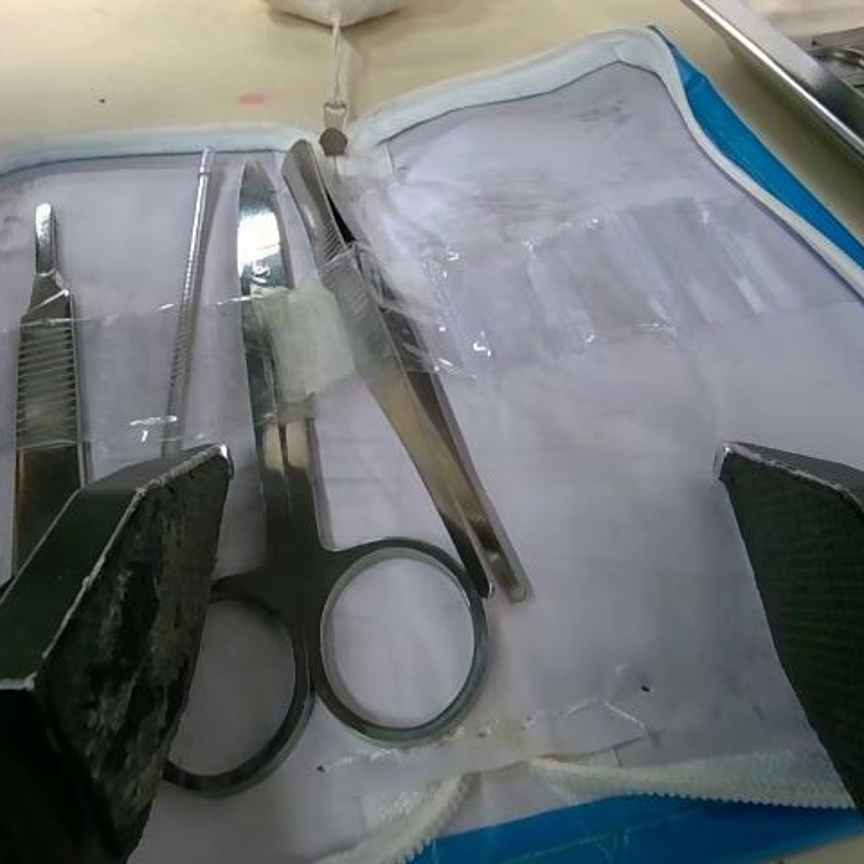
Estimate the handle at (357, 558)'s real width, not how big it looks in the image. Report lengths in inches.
0.9 in
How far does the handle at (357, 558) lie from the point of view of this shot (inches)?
3.9 in
